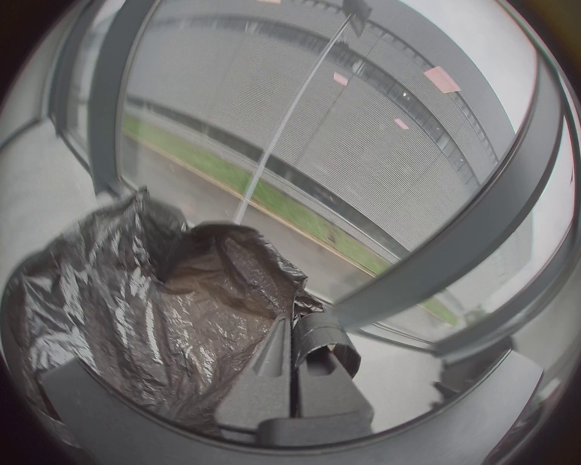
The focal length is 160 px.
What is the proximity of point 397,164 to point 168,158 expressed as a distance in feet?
2.54

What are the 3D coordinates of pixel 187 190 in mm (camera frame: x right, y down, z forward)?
(-400, -167, 533)

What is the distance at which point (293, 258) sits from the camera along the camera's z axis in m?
0.63

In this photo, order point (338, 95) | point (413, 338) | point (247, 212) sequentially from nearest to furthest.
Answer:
point (338, 95)
point (247, 212)
point (413, 338)

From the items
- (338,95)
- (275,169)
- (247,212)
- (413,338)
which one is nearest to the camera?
(338,95)

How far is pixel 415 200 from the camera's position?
15.52 inches

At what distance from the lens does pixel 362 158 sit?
1.215 feet

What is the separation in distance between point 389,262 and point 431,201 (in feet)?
0.90

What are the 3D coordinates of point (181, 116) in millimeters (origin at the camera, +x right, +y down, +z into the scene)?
(-352, -377, 369)

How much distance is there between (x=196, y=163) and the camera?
46.8cm

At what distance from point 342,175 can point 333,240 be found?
232 millimetres

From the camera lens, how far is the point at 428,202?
0.39 m

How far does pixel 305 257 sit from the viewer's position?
620 mm

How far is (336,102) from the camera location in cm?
30.6

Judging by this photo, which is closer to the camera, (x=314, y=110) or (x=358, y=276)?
(x=314, y=110)

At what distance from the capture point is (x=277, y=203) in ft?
1.64

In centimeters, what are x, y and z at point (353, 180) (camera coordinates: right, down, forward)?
(17.8, -14.8, 40.9)

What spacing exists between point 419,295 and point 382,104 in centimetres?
56.0

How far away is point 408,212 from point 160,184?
0.94 metres

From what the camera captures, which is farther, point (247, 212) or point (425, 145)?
point (247, 212)

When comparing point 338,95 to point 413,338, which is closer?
point 338,95

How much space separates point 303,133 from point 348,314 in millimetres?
718

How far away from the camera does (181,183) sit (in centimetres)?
52.1
